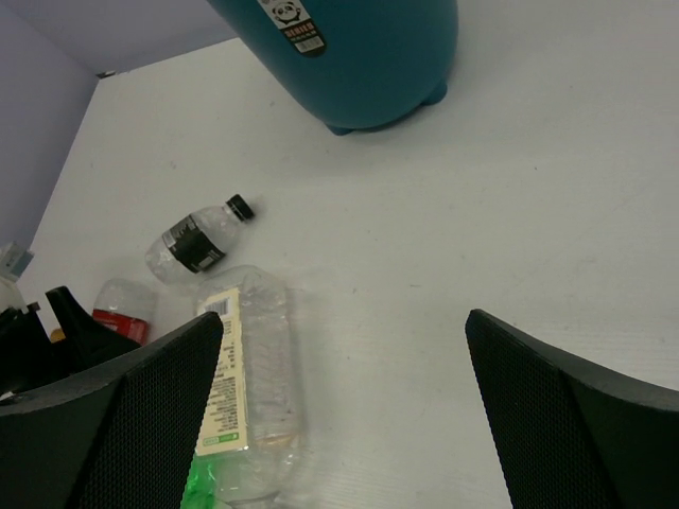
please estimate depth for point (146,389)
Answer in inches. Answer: around 3.6in
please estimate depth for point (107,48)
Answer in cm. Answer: around 78.8cm
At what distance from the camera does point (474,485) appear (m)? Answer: around 0.323m
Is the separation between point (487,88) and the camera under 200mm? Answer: nope
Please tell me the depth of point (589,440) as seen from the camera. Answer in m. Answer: around 0.075m
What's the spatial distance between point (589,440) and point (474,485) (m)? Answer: around 0.291m
